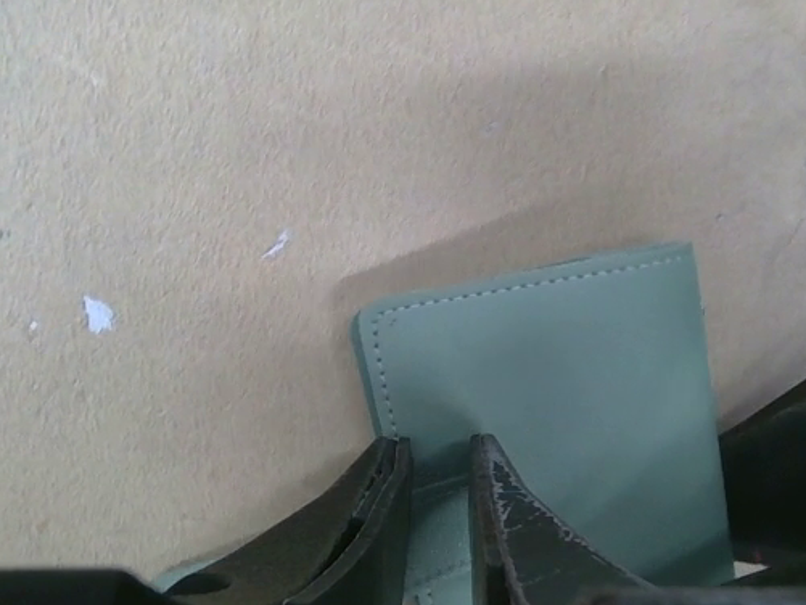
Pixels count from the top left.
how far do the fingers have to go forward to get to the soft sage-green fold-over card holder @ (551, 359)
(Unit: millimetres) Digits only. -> 16
